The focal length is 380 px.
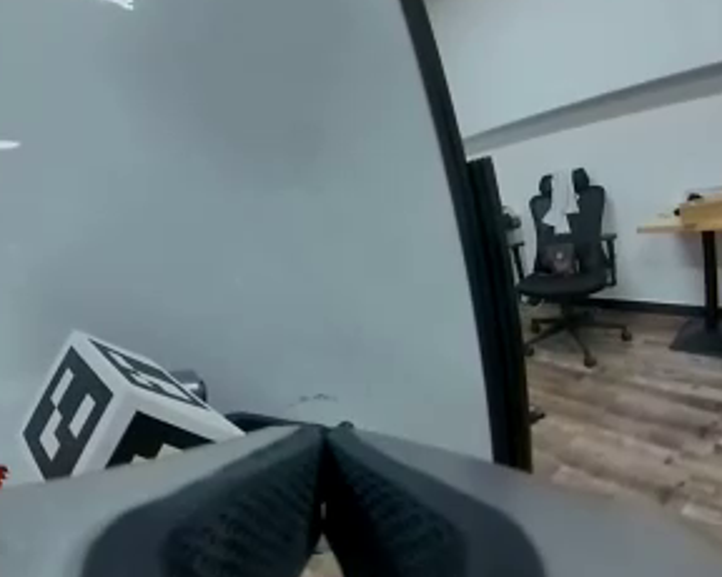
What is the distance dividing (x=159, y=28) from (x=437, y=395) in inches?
17.00

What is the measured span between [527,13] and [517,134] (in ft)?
2.926

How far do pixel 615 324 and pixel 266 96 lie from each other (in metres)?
2.551

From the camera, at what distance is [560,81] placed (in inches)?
86.94

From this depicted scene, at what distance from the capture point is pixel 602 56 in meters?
1.917

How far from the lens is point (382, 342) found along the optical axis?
34.7 centimetres

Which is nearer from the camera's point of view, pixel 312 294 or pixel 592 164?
pixel 312 294

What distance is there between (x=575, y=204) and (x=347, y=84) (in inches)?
102.78

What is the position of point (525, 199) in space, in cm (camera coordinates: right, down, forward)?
(131.5, -68.3, 285.1)

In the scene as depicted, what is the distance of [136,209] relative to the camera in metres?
0.297

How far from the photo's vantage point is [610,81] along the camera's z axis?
1951 mm

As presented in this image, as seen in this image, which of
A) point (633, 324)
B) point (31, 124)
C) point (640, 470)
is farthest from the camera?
point (633, 324)

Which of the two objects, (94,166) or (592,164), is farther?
(592,164)

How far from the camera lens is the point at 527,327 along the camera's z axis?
2707 mm

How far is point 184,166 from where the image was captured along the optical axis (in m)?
0.294

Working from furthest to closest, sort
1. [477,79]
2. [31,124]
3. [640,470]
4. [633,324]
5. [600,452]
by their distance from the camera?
[477,79], [633,324], [600,452], [640,470], [31,124]

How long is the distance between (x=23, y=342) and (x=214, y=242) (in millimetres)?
246

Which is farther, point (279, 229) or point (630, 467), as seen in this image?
point (630, 467)

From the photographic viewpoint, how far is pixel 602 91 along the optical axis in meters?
2.011

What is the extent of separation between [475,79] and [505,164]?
2.412 ft

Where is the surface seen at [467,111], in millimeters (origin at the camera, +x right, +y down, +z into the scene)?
(906, -1442, 2881)

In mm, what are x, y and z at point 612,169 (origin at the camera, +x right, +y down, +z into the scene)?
(1686, -742, 2204)

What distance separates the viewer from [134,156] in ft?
0.941
